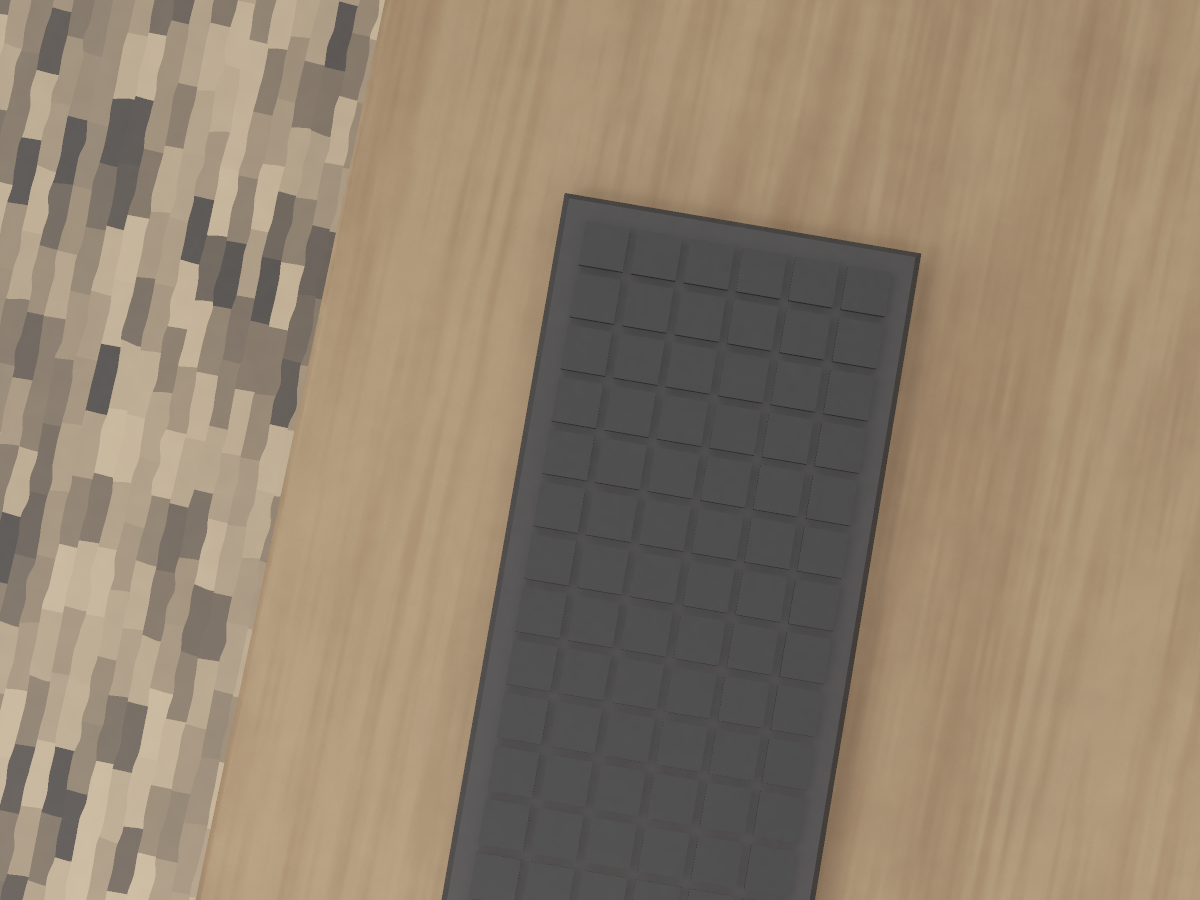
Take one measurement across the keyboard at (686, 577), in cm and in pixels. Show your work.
Actual size ≈ 12.9 cm
Edges: (503, 546), (862, 607)
Apparent size = √((862 - 503)² + (607 - 546)²) = 364 px
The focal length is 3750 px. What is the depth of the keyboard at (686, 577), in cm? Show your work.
Depth = focal length · actual size / apparent size = 3750 · 12.9 / 364 = 132.9 cm
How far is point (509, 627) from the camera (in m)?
1.332
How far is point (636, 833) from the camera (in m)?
1.325
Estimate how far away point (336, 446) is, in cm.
135.3
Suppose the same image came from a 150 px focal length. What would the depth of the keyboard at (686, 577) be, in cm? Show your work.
Depth = focal length · actual size / apparent size = 150 · 12.9 / 364 = 5.3 cm
